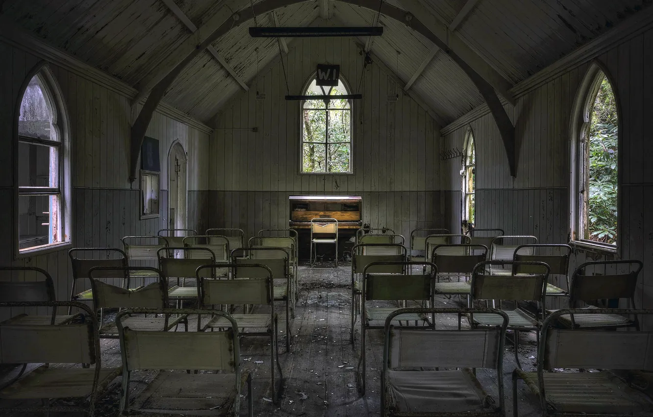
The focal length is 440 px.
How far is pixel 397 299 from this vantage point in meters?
3.13

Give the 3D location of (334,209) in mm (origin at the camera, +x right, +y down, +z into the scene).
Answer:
(182, 28, 9875)

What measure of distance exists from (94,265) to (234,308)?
1426mm

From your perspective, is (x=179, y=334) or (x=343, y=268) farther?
(x=343, y=268)

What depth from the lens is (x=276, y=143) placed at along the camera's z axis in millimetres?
10844

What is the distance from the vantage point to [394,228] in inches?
427

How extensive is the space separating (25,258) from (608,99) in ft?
19.8

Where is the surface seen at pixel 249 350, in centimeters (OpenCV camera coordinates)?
(-70, 129, 400)

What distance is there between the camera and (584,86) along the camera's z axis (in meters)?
4.80

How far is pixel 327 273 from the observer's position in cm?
805

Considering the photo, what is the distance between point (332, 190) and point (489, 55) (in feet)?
17.4

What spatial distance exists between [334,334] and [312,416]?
1.70m

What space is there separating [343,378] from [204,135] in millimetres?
8359

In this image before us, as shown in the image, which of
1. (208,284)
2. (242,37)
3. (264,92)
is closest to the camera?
(208,284)

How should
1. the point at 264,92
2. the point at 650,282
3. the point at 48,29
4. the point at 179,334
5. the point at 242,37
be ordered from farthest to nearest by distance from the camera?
the point at 264,92
the point at 242,37
the point at 48,29
the point at 650,282
the point at 179,334

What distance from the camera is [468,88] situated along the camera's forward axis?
7875 mm

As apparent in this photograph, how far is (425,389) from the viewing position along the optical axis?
80.6 inches

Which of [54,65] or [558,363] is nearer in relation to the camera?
[558,363]

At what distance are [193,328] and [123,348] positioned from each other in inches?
92.0

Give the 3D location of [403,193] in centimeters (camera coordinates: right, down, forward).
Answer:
(190, -37, 1087)

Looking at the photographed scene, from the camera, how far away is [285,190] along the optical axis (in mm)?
10891

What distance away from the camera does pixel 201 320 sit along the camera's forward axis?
430 cm
